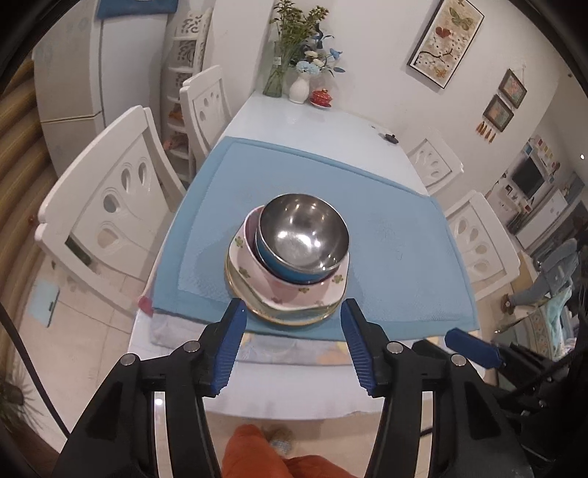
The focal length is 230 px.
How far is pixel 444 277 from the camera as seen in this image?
0.48m

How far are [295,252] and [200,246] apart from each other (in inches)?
6.60

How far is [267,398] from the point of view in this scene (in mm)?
260

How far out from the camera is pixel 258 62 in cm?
74.1

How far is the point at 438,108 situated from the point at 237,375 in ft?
4.76

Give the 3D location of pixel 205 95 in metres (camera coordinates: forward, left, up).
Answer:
(0.567, 0.275, 0.479)

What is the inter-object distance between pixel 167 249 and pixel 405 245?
51.1 cm

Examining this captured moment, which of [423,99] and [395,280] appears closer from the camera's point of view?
[395,280]

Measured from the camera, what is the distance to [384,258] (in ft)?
1.49

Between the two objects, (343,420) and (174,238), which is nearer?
(174,238)

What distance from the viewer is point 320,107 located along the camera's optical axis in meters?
0.93

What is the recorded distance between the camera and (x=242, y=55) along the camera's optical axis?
26.18 inches

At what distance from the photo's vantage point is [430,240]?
1.797 feet

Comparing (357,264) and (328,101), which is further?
(328,101)

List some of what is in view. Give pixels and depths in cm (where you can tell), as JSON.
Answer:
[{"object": "pink flowered dish", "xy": [287, 290]}, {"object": "gold-rimmed plate", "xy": [290, 320], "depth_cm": 29.4}, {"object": "blue mat", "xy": [397, 235], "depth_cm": 51.3}]

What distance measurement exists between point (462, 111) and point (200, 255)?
149.4 cm

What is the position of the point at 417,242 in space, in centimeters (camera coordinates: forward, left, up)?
(52.3, -32.6, 0.9)

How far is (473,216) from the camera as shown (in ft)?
1.97
